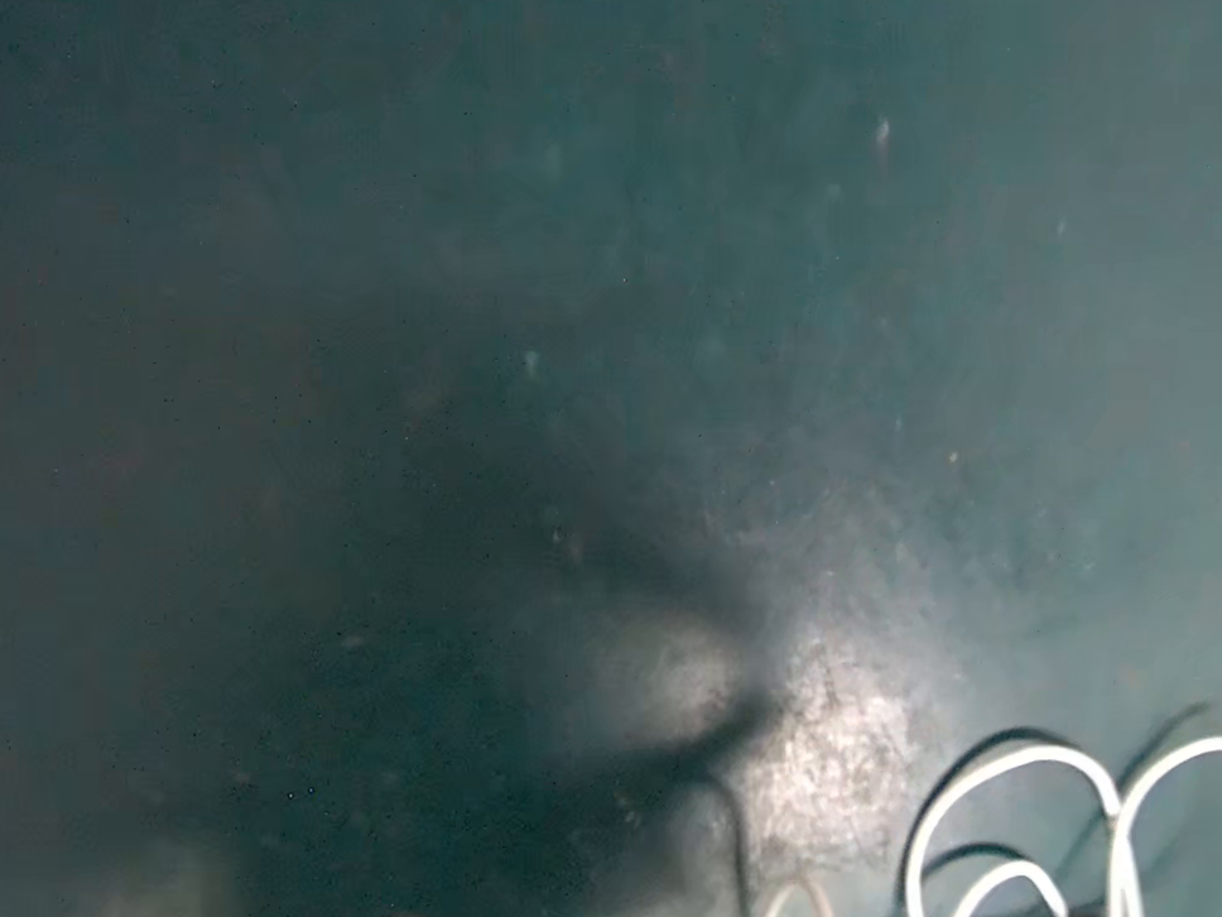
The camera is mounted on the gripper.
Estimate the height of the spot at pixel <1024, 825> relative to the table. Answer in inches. It's 0.0 inches up.
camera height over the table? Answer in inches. The camera is at 4.6 inches.
